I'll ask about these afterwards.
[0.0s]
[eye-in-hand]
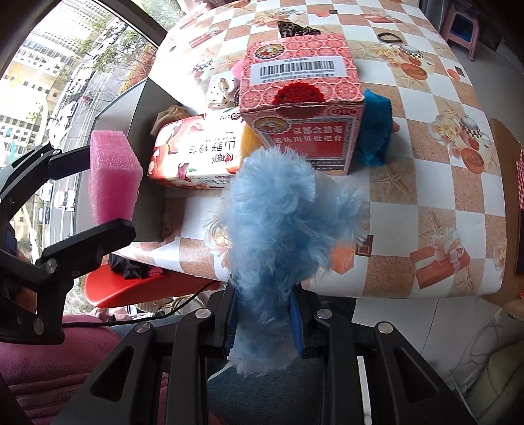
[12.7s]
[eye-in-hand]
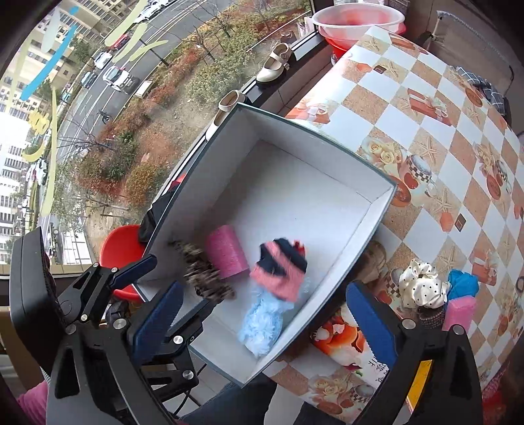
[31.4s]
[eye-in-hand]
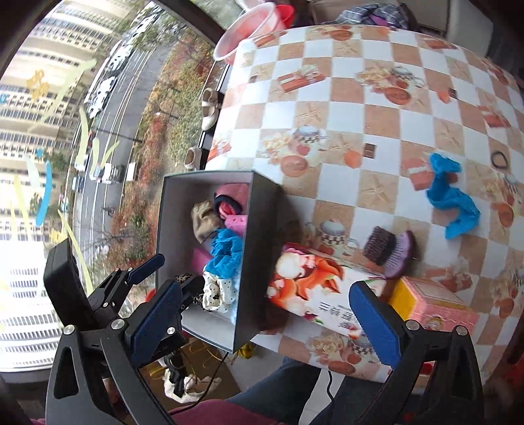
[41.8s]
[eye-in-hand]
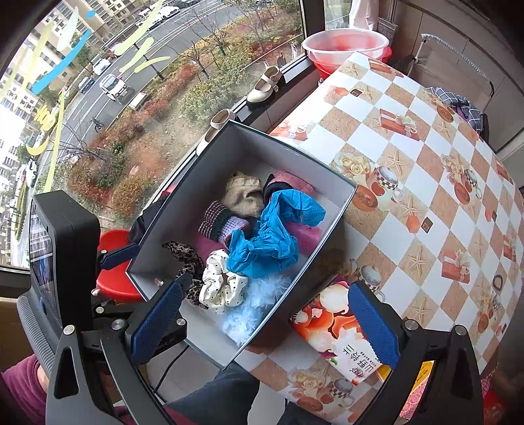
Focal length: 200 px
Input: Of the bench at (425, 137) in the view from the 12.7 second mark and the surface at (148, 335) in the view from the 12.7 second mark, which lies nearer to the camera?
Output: the surface at (148, 335) in the view from the 12.7 second mark
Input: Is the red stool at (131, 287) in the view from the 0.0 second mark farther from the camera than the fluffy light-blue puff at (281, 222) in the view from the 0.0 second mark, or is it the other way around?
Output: the red stool
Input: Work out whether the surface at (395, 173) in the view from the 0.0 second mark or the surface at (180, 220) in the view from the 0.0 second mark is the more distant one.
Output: the surface at (180, 220) in the view from the 0.0 second mark
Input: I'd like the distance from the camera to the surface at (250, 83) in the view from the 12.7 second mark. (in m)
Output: 0.744 m
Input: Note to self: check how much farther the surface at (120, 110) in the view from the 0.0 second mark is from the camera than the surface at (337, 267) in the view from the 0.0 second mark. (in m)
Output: 0.066 m
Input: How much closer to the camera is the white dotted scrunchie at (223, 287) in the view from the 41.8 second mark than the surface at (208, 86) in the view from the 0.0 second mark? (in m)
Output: 0.053 m
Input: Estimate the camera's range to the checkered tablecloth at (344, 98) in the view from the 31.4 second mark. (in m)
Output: 0.295 m
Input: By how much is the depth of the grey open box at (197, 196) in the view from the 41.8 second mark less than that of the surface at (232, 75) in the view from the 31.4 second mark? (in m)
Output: 0.098 m
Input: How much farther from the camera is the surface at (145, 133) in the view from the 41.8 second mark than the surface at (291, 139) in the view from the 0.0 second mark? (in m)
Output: 1.018 m
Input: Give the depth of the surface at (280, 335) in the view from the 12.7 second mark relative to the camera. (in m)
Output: 0.235 m
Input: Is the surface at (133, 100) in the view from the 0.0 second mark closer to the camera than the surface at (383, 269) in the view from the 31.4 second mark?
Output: no
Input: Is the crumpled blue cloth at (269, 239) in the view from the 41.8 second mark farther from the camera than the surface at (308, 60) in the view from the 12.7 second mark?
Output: no
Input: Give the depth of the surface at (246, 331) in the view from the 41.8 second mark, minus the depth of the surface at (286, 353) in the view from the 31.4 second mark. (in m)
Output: -0.077 m
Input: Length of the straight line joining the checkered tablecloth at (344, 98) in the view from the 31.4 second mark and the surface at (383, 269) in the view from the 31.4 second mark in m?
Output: 0.296 m
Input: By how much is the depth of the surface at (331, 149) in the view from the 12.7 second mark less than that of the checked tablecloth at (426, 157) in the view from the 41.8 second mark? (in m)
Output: 0.096 m
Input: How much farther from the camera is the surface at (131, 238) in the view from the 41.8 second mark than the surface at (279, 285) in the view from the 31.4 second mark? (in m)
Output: 0.289 m
